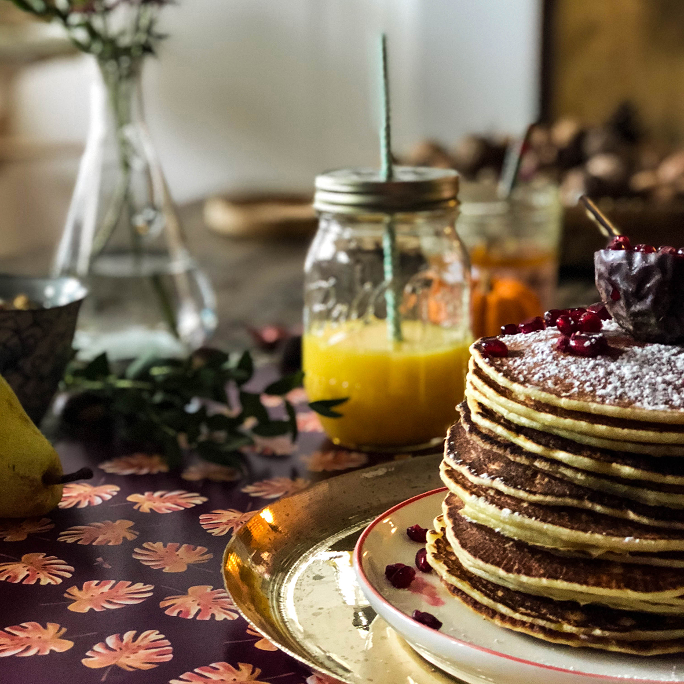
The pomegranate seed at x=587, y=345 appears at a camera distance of 52 centimetres.
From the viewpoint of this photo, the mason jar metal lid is 68 centimetres away.
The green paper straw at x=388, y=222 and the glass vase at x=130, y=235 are 22 centimetres apart.
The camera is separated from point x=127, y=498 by 64 centimetres.
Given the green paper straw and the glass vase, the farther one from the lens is the glass vase.
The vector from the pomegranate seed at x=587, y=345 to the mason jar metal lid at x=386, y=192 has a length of 18 centimetres.
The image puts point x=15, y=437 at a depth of 60 centimetres.
